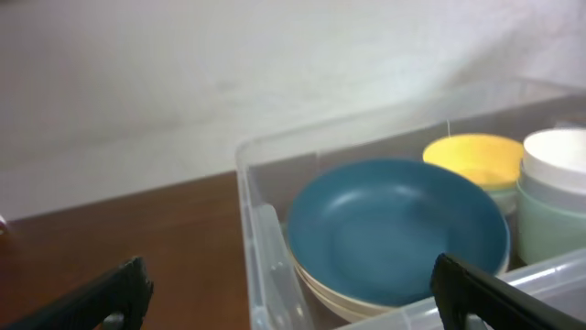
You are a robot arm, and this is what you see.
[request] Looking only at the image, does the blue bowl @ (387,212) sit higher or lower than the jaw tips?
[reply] higher
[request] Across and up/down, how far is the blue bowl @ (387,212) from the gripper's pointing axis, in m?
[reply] right by 0.115 / down by 0.141
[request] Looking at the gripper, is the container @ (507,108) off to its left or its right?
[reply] right
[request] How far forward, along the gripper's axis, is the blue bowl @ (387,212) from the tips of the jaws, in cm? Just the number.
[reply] 23.4
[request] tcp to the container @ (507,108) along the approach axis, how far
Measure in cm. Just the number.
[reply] 33.3
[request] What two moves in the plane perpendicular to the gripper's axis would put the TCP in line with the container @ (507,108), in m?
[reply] right by 0.297 / down by 0.037
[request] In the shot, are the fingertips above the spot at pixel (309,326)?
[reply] yes
